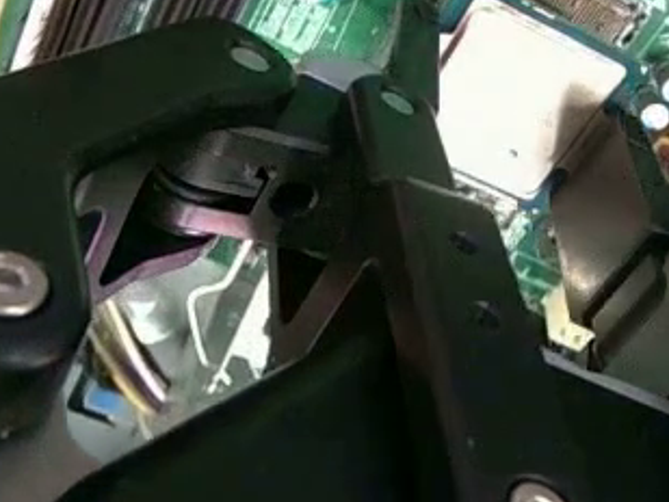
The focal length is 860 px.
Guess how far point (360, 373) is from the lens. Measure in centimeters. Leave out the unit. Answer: 7.7
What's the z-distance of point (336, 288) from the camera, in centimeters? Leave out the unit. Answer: 9.9
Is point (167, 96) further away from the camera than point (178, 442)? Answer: Yes
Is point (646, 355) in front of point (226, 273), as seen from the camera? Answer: Yes
